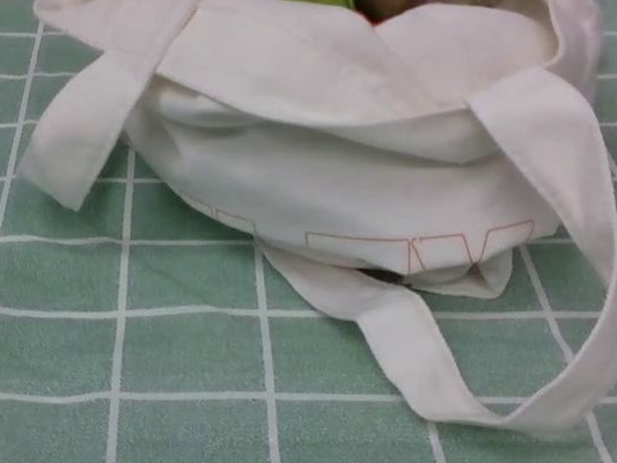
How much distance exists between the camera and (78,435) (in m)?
0.293

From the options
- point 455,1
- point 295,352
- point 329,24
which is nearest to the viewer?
point 329,24

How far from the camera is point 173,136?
0.316m

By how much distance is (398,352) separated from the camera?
31.8 cm

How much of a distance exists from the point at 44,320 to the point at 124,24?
96 millimetres

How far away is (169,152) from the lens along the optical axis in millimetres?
322

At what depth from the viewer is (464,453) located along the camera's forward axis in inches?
11.88

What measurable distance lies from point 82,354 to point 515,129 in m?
0.144

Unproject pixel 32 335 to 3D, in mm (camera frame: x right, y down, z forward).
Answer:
(-87, 33, 324)

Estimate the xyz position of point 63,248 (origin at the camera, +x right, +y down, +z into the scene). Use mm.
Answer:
(-86, 6, 360)

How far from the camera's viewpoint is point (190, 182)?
0.326 m

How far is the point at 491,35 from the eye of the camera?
12.14 inches

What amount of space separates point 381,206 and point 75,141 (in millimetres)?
98

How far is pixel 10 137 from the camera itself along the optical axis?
41.3 centimetres

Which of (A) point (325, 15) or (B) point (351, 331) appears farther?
(B) point (351, 331)

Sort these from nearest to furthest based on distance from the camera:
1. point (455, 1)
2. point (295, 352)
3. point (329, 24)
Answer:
point (329, 24) → point (295, 352) → point (455, 1)

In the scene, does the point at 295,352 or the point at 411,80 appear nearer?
the point at 411,80

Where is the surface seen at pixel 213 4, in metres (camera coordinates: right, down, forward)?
(-0.028, -0.065, 0.306)

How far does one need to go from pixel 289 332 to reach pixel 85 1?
129 millimetres

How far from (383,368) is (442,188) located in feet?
0.188

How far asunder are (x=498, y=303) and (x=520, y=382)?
3.6cm

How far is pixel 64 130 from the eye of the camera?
0.325m

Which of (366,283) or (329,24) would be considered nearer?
(329,24)
